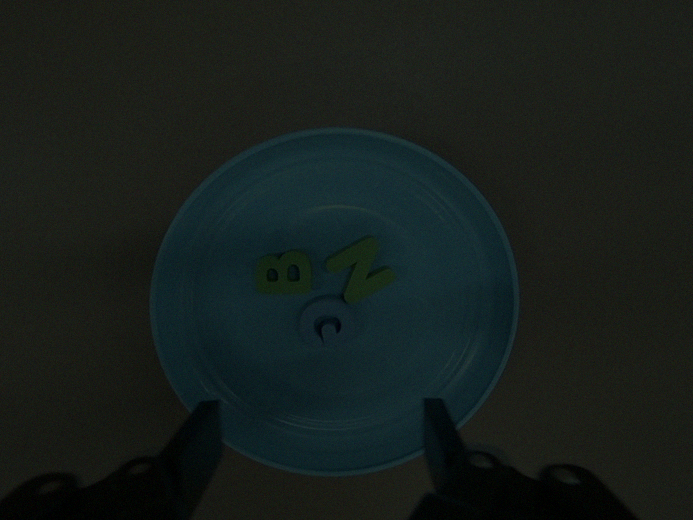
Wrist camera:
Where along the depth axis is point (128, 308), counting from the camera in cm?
24
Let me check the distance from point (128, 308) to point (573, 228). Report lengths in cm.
26
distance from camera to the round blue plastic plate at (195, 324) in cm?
23
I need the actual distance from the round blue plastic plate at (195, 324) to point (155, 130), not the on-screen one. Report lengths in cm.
11
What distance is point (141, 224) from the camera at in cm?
23
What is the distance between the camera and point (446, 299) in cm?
24
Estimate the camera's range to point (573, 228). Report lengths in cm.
25
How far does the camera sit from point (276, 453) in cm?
25
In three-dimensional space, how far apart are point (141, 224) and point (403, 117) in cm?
16
